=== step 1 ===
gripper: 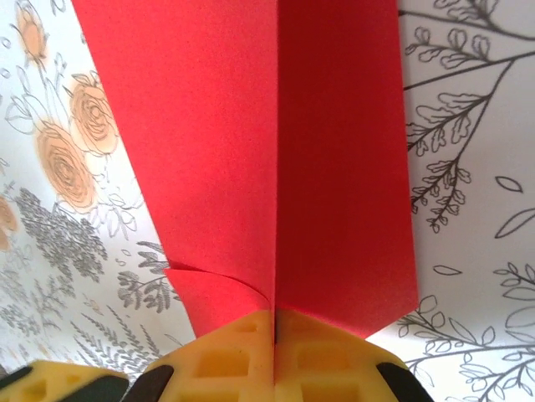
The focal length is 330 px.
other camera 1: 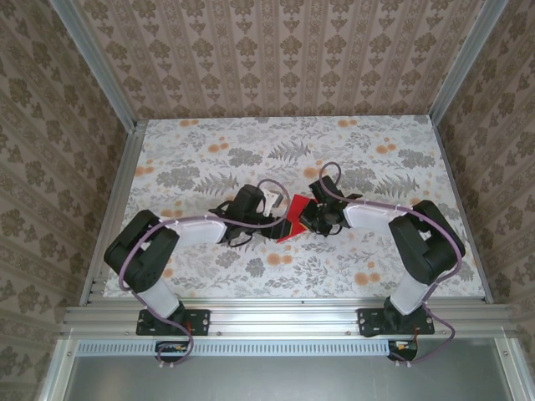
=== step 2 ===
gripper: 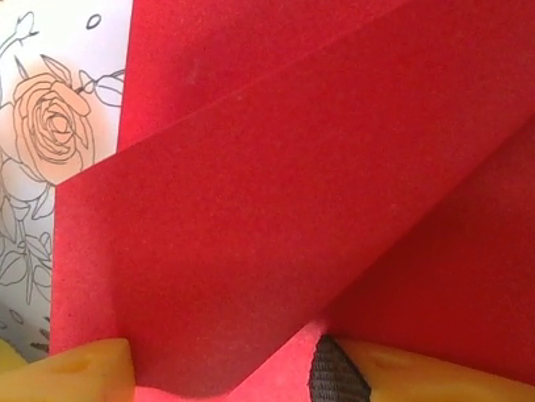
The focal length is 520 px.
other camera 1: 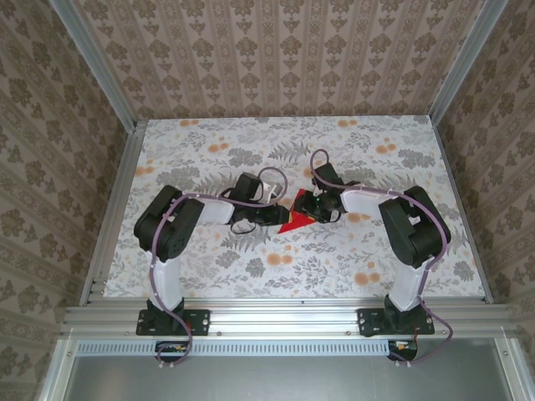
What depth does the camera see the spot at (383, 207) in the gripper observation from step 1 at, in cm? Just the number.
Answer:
8
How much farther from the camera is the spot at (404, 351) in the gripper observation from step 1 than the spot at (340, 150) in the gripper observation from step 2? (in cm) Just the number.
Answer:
2
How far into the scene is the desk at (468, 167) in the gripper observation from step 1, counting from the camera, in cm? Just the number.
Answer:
6
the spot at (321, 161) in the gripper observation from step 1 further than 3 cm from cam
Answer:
Yes
